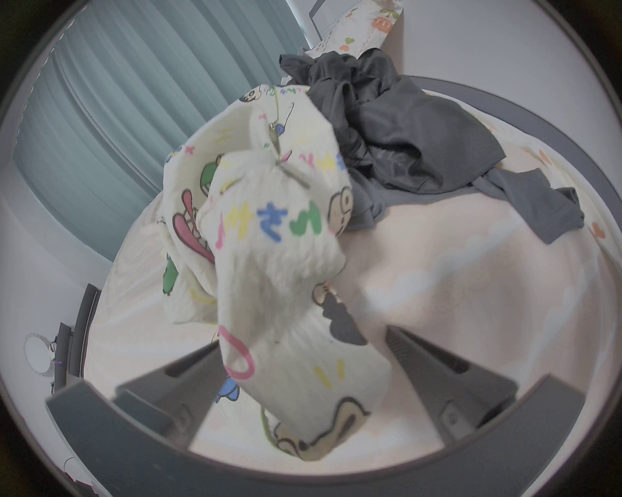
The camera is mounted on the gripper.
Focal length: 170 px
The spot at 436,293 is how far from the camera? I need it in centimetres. 8.3
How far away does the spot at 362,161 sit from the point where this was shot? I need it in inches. 5.3
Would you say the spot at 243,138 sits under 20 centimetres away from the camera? Yep
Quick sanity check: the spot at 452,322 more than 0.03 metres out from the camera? Yep
